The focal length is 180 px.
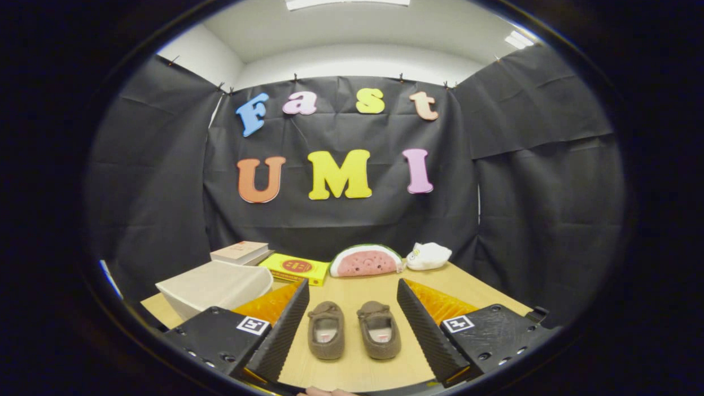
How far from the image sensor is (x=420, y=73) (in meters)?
1.15

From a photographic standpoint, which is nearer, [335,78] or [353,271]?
[353,271]

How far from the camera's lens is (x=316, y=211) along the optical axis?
1.02 metres

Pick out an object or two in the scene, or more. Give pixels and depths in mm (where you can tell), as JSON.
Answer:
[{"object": "yellow flat box", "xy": [296, 268], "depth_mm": 644}, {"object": "storage box", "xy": [215, 287]}, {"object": "wooden table", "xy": [353, 371]}, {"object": "small white plush", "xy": [428, 256], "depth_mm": 662}, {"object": "watermelon-slice plush", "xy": [366, 261], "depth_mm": 675}, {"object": "book", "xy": [240, 252], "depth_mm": 633}]

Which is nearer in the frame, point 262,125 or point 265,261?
point 265,261

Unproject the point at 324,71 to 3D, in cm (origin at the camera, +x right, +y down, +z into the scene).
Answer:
(-23.4, -118.9, 112.1)

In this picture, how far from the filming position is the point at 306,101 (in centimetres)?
109.1

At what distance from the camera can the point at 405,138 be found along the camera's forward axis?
1.08 meters

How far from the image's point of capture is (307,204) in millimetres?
1026

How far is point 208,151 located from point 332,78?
45.49 inches

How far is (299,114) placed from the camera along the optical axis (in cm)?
108.5

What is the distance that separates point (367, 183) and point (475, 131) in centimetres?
90.6

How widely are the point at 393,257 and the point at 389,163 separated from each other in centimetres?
63.4

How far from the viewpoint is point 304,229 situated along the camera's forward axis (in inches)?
39.35

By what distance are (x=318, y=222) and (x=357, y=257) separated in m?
0.41

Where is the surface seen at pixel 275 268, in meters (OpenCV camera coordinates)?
(-0.296, 0.305, 0.603)

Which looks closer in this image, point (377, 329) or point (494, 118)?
point (377, 329)

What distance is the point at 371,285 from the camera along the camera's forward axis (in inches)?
23.55
